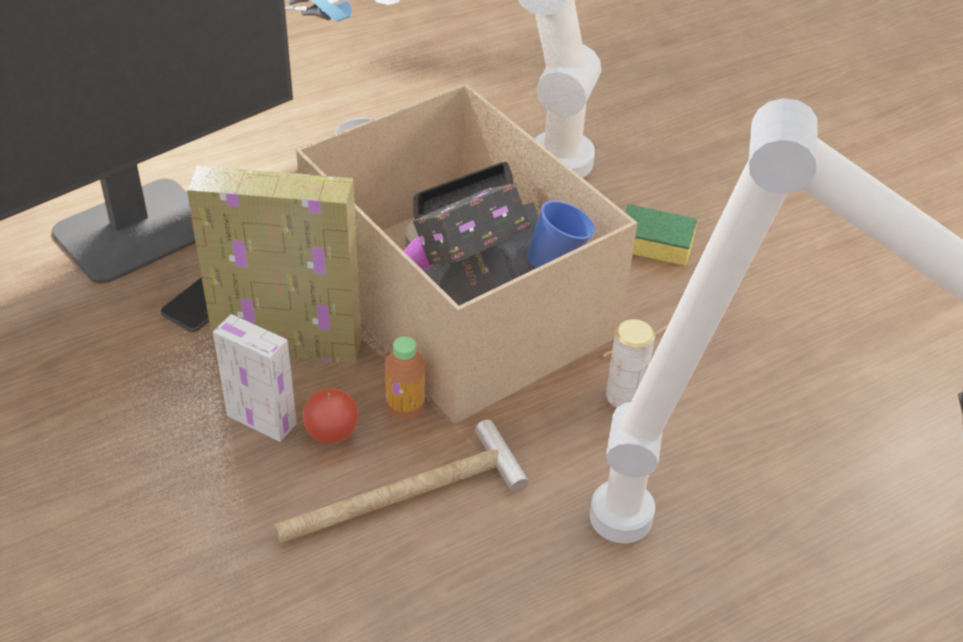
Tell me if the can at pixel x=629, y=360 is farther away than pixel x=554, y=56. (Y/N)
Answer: N
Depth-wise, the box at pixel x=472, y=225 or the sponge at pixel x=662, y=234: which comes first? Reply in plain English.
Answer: The box, I think.
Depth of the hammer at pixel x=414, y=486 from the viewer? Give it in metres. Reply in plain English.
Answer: Around 1.63 m.
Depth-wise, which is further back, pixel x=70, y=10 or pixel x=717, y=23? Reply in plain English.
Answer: Pixel x=717, y=23 is further.
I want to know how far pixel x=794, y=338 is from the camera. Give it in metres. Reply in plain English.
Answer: It's roughly 1.87 m from the lens.
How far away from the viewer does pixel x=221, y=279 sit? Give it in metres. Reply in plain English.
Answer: I'd estimate 1.71 m.
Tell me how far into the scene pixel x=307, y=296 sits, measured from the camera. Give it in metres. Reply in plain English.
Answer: Around 1.72 m.
